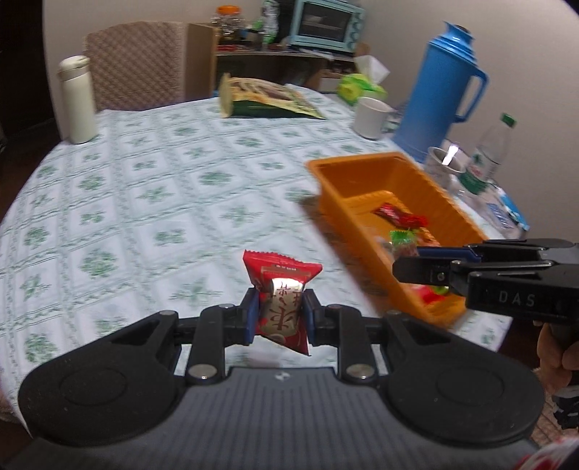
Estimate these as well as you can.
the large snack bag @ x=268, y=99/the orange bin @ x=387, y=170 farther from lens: large snack bag
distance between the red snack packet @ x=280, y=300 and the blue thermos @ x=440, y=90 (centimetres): 58.3
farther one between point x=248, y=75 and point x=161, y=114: point x=248, y=75
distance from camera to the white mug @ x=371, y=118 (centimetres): 55.7
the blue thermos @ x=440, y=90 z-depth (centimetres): 45.9
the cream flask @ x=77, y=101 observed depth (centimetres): 37.0
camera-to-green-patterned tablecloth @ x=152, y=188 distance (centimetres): 37.0
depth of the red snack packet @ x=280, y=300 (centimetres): 13.9
